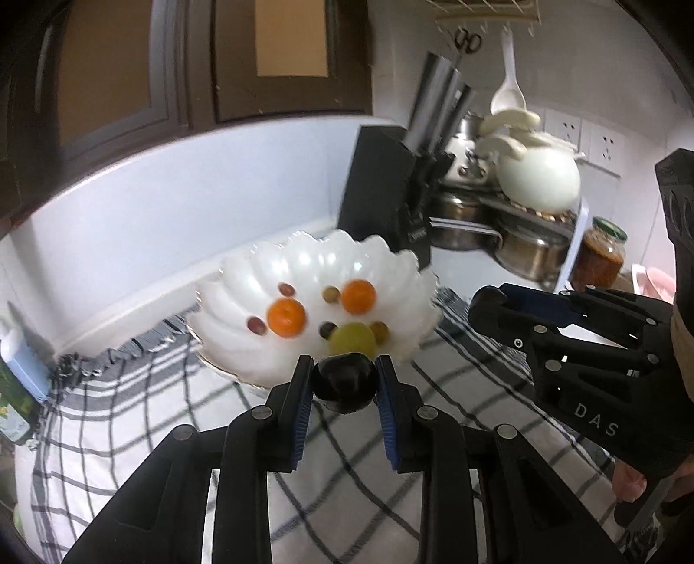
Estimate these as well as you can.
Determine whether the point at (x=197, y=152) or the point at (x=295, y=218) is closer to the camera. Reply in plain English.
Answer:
From the camera's viewpoint, the closer of the point at (x=197, y=152) and the point at (x=295, y=218) is the point at (x=197, y=152).
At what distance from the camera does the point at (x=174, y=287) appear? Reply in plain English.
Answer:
The distance between the lens and the point at (x=174, y=287) is 0.345 m.
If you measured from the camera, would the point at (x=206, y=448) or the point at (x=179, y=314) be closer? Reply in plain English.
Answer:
Checking the point at (x=206, y=448) against the point at (x=179, y=314), the one with less depth is the point at (x=206, y=448).
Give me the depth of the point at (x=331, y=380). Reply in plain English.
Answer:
The depth of the point at (x=331, y=380) is 0.103 m.
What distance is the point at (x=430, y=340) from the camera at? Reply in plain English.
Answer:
From the look of it, the point at (x=430, y=340) is 0.308 m from the camera.
